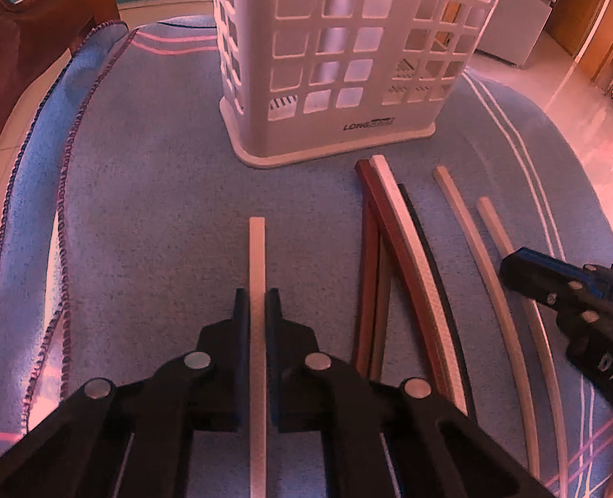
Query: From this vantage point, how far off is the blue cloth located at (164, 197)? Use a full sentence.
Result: Along the camera's viewing axis, the blue cloth located at (164, 197) is 0.138 meters out.
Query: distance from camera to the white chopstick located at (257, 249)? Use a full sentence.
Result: The range from the camera to the white chopstick located at (257, 249) is 0.136 meters.
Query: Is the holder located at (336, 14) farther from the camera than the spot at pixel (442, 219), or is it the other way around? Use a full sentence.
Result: Ranking the holder located at (336, 14) and the spot at pixel (442, 219) by depth, the farther comes out as the spot at pixel (442, 219).
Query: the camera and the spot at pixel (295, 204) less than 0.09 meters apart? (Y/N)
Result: N
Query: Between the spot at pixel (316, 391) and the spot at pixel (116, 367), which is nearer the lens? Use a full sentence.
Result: Between the spot at pixel (116, 367) and the spot at pixel (316, 391), the one that comes first in depth is the spot at pixel (316, 391).
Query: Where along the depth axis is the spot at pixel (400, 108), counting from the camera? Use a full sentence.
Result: The spot at pixel (400, 108) is at a depth of 0.160 meters.
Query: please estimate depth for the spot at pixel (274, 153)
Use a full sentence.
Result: The range from the camera to the spot at pixel (274, 153) is 0.158 meters.
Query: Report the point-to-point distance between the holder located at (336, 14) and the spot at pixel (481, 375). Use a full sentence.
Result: The real-world distance between the holder located at (336, 14) and the spot at pixel (481, 375) is approximately 0.166 meters.
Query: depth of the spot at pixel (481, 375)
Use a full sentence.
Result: The estimated depth of the spot at pixel (481, 375) from the camera is 0.129 meters.
